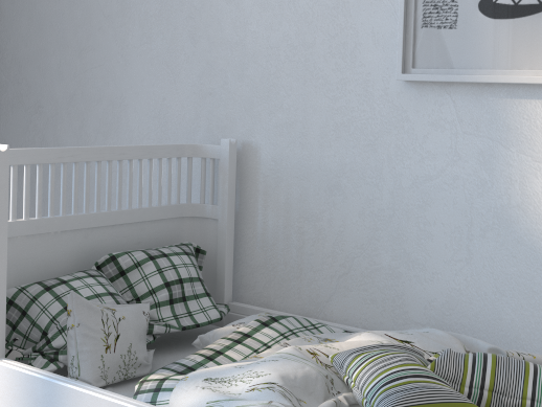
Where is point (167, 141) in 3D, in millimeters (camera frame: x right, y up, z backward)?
(-264, 159, -2396)

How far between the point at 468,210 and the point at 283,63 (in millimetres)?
573

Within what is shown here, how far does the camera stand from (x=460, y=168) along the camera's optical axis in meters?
1.87

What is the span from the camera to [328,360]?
1552mm

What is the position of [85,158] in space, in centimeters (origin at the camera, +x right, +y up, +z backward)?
(-40, 10, -202)

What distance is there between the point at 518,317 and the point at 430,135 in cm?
41

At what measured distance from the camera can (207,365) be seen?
171cm

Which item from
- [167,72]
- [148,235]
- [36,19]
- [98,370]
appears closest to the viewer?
[98,370]

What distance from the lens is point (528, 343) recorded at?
5.93 feet

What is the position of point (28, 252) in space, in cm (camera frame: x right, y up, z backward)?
(-49, -10, -194)

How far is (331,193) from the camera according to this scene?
2.08m

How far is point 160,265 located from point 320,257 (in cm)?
36

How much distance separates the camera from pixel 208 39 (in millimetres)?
2283

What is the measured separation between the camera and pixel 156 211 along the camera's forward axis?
86.6 inches

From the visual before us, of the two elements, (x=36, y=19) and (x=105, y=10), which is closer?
(x=105, y=10)

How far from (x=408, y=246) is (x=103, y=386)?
0.68m

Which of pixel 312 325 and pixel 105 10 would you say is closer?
pixel 312 325

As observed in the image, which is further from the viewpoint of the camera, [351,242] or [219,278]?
[219,278]

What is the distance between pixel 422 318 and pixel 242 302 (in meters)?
0.50

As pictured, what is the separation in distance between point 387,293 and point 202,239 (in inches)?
20.1

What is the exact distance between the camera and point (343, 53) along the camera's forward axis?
2.03 m

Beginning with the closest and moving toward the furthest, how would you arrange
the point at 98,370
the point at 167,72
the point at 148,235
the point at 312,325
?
the point at 98,370, the point at 312,325, the point at 148,235, the point at 167,72

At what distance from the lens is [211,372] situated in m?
1.57
